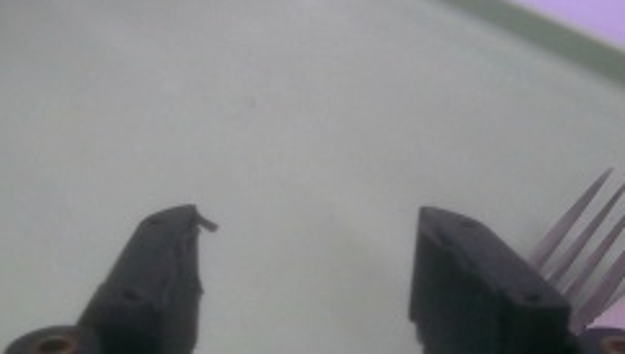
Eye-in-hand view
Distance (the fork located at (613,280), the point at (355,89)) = 11cm
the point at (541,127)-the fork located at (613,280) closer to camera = The fork located at (613,280)
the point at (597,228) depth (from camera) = 18cm
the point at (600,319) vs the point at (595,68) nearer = The point at (600,319)
